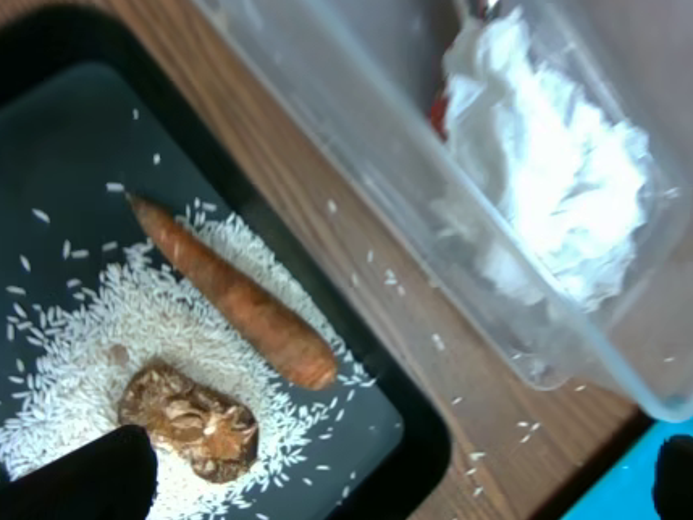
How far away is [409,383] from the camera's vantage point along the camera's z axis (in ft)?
0.874

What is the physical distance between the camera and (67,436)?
24.7cm

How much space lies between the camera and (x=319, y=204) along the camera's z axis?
0.285 metres

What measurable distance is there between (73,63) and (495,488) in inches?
12.58

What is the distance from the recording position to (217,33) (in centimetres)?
27.2

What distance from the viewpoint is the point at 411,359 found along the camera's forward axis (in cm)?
29.9

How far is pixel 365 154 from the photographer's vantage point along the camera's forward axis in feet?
0.947

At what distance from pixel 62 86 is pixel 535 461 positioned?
33.0 cm

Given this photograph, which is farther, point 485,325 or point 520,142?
point 485,325

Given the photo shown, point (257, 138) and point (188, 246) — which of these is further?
point (257, 138)

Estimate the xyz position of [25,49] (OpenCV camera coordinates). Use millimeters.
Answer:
(-133, -88, 237)

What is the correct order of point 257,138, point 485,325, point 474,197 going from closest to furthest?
1. point 474,197
2. point 257,138
3. point 485,325

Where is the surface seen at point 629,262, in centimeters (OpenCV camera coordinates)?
(18.7, 0.2, 32.7)

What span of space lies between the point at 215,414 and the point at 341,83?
0.180m

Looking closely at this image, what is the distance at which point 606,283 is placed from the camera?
12.51 inches

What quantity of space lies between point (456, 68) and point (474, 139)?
0.037 meters

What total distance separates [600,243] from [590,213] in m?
0.022

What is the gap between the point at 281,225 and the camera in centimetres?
26.6

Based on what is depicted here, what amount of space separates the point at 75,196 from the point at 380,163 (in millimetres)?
148

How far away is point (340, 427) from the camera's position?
11.15 inches

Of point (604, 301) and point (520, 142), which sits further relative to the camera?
point (604, 301)

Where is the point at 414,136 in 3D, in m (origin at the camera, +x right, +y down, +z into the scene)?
(0.027, -0.049, 0.207)

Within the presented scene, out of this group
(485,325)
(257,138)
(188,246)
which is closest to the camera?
(188,246)
